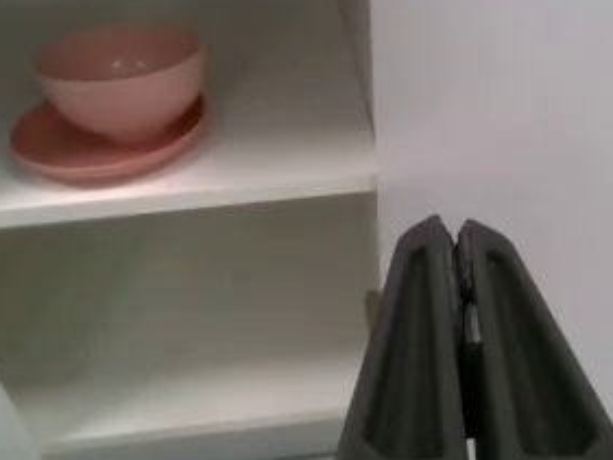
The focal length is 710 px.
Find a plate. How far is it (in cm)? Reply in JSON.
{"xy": [101, 144], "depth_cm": 57.4}
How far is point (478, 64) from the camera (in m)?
0.333
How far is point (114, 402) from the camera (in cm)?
73.4
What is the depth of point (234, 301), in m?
0.815
